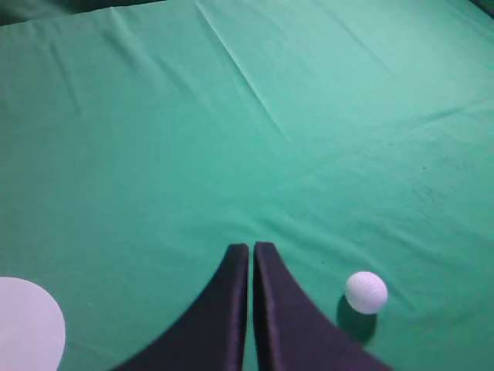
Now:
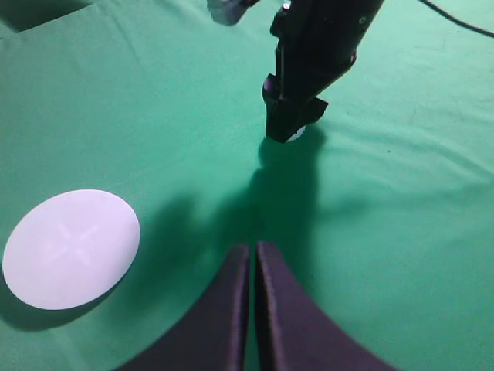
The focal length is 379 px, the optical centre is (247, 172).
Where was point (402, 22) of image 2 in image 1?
[345, 121]
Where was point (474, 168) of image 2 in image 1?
[390, 290]
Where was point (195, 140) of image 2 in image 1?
[138, 224]
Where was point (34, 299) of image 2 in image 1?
out of view
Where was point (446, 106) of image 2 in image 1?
[373, 220]
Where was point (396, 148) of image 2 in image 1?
[329, 259]
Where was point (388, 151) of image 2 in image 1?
[322, 263]
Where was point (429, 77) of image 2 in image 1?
[362, 187]
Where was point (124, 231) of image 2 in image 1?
[50, 334]
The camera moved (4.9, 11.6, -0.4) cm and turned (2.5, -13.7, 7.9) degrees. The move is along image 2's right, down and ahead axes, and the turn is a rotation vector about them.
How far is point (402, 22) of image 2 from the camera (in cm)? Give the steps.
In image 1: (345, 121)
Lens distortion: small
With the camera's turn undone = (345, 121) rotated by (-2.5, 13.7, -7.9) degrees = (441, 113)
Parallax in y = 113 - 22 = 91 px
Pixels from centre = 113 - 172 = -59 px
Depth = (focal length × move down - pixels from centre × move ahead) / parallax = (379 × 11.6 - (-59) × (-0.4)) / 91 = (4396.4 - 23.6) / 91 = 4372.8 / 91 = 48.1 cm
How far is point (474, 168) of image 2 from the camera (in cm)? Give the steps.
In image 1: (390, 290)
Lens distortion: small
With the camera's turn undone = (390, 290) rotated by (-2.5, 13.7, -7.9) degrees = (529, 295)
Parallax in y = 295 - 168 = 127 px
Pixels from centre = 295 - 172 = 123 px
Depth = (focal length × move down - pixels from centre × move ahead) / parallax = (379 × 11.6 - 123 × (-0.4)) / 127 = (4396.4 - (-49.2)) / 127 = 4445.6 / 127 = 35.0 cm
